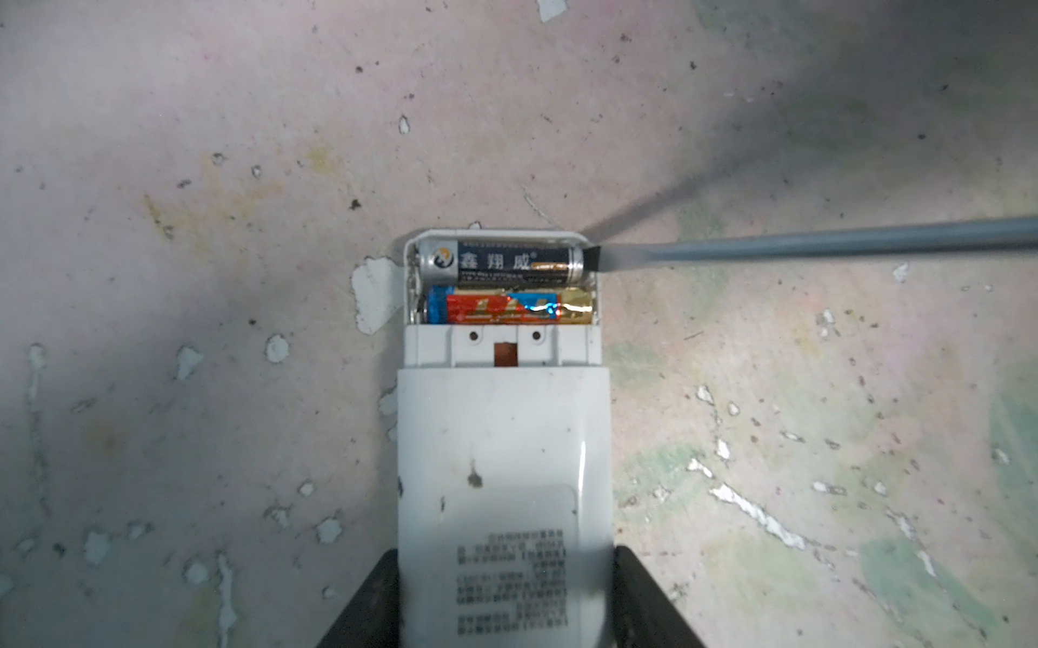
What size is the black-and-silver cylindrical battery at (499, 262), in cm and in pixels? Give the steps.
Real size ~ 4.5 cm
Opposite edges: (418, 262), (583, 264)
Apparent size = sqrt((583 - 418)**2 + (264 - 262)**2) = 165 px
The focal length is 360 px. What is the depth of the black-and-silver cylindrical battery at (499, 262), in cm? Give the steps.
Depth = focal length * real size / apparent size = 360 * 4.5 / 165 = 9.8 cm
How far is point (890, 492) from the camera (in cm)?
11.2
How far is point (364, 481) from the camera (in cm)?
9.9
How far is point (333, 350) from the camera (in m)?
0.101
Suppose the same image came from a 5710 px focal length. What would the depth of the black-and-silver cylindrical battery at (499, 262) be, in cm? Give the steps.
Depth = focal length * real size / apparent size = 5710 * 4.5 / 165 = 155.7 cm
